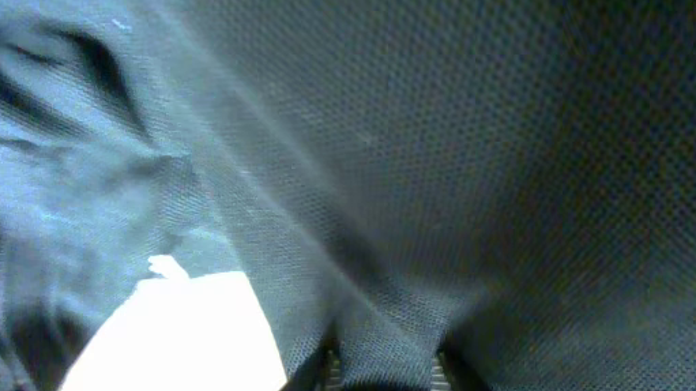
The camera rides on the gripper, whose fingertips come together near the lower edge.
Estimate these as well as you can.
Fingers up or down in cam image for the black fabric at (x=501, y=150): Up
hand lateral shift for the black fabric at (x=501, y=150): Right 0.020 meters
